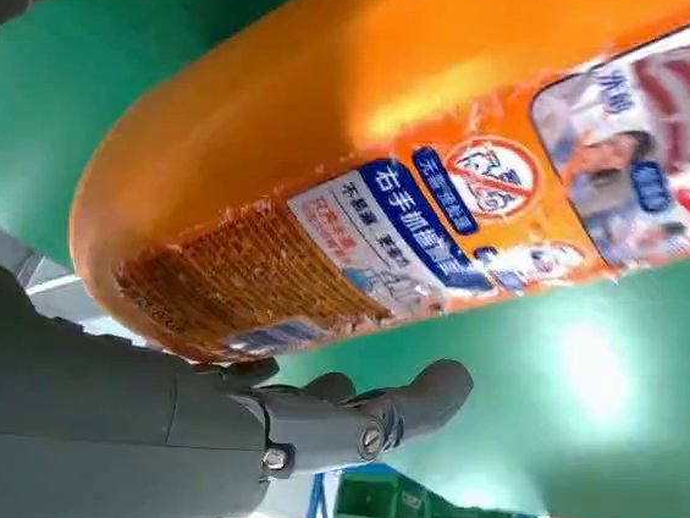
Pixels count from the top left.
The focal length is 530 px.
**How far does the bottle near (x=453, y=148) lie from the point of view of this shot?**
8.9 centimetres

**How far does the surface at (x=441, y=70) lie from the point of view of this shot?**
8.4 centimetres

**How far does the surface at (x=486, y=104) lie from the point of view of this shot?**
8.3 centimetres

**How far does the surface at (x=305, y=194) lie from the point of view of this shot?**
10.3 centimetres

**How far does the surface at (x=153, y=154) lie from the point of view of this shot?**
11.6 centimetres

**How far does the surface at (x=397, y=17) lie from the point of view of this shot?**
8.6 centimetres

